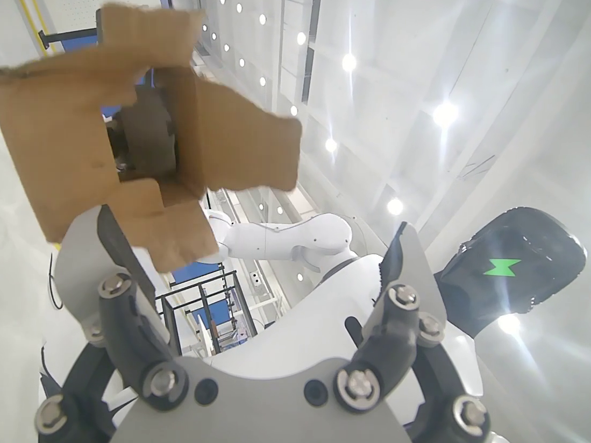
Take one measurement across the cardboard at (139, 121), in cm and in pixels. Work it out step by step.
Physical size ≈ 11.1 cm
Opposite edges: (97, 45), (212, 253)
Size in pixels = √((212 - 97)² + (253 - 45)²) = 238 px
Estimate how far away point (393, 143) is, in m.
4.329
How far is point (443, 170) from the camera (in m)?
3.871
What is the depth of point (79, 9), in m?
2.014
